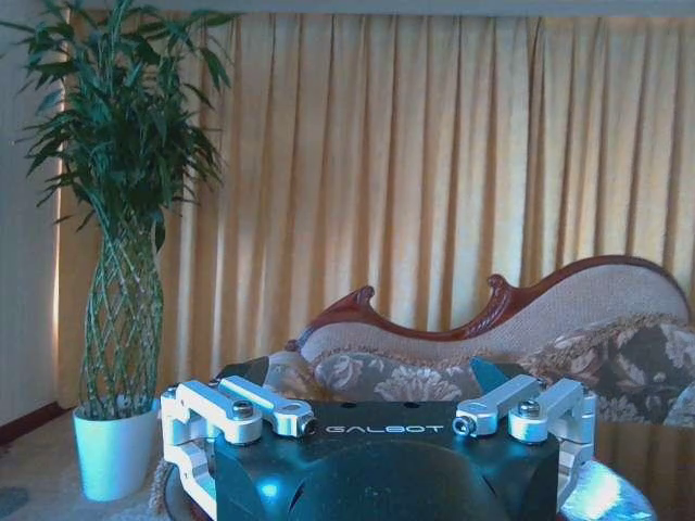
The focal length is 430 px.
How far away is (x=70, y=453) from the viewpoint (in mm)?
2064

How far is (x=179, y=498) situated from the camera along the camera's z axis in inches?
38.67

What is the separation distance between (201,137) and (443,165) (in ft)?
4.116

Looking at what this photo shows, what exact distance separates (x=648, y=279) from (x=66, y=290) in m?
2.955

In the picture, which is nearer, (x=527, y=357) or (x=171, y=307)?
(x=527, y=357)

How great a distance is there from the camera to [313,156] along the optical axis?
7.816ft

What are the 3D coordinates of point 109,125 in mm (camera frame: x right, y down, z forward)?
(-905, -531, 1599)

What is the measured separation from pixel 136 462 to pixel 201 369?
28.21 inches

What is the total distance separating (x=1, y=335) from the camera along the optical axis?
82.84 inches

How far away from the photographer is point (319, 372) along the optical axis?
1599 millimetres

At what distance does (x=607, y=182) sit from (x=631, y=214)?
21.7 centimetres

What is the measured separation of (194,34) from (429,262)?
5.981 ft

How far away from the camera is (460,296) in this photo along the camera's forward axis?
2.353m

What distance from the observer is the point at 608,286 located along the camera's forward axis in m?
1.755

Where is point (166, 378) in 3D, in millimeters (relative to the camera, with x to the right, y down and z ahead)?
(-1029, 635, 2399)

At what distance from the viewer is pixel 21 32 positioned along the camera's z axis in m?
2.104

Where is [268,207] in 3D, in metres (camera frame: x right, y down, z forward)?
(-0.452, -0.327, 2.407)

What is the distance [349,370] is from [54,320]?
1.902m

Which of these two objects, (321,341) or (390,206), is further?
(390,206)

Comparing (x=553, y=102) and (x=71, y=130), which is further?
(x=553, y=102)

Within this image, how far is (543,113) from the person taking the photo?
7.602 ft
